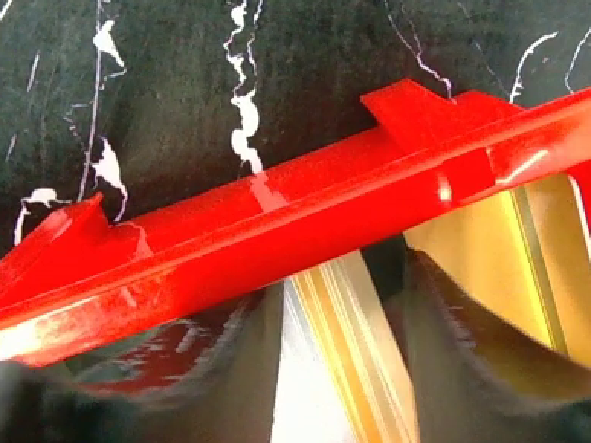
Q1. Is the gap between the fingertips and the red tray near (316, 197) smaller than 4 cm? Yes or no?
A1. no

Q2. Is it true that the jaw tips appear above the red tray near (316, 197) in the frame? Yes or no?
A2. no

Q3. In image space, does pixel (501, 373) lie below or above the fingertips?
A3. below

